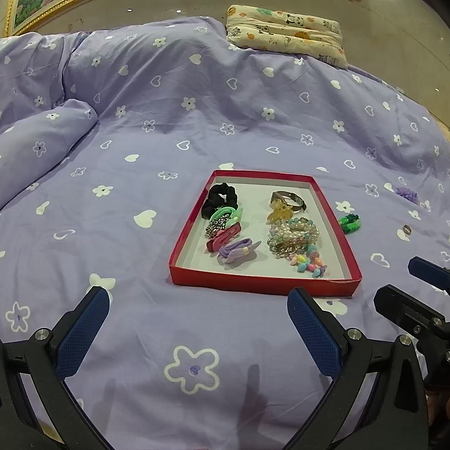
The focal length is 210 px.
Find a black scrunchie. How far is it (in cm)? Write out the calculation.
Position in the image: (214, 200)
Endpoints: (202, 205), (235, 193)
Apparent size = sqrt((235 - 202)^2 + (205 - 193)^2) = 35 px
Actual size ≈ 6.1 cm
Distance from the camera = focal length * actual size / apparent size = 210 * 6.1 / 35 = 36.6 cm
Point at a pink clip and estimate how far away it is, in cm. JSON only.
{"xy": [224, 236], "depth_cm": 28.0}
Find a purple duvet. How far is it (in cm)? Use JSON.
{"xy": [76, 152], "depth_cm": 57.1}
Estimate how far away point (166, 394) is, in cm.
12.7
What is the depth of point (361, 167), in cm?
48.3
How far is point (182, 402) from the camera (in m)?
0.123
